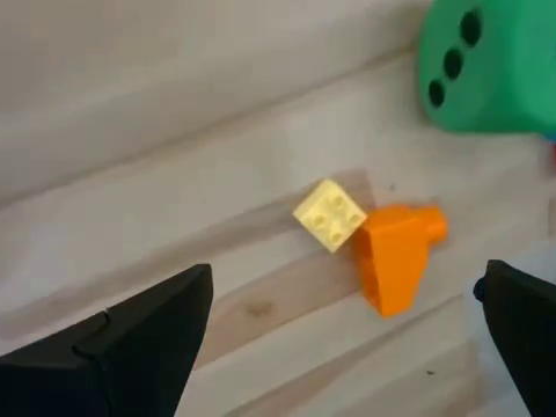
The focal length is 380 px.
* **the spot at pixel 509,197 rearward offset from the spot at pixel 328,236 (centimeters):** 5
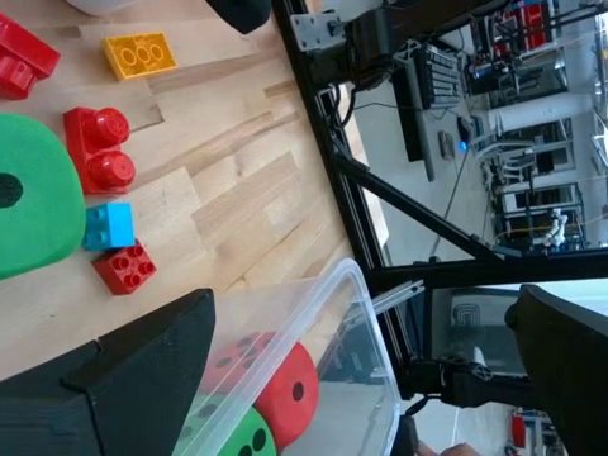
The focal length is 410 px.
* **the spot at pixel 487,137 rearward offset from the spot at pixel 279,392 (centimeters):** 456
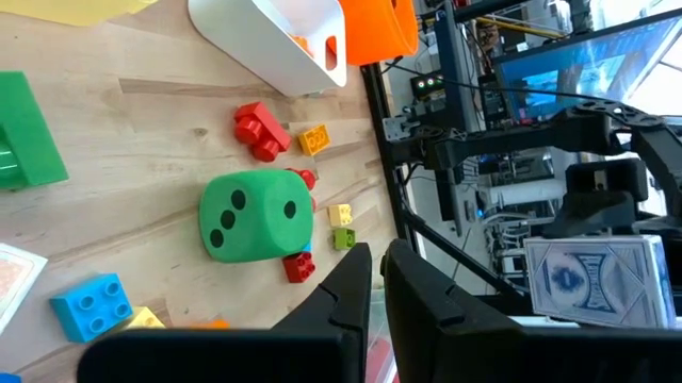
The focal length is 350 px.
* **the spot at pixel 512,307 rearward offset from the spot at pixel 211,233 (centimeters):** 41
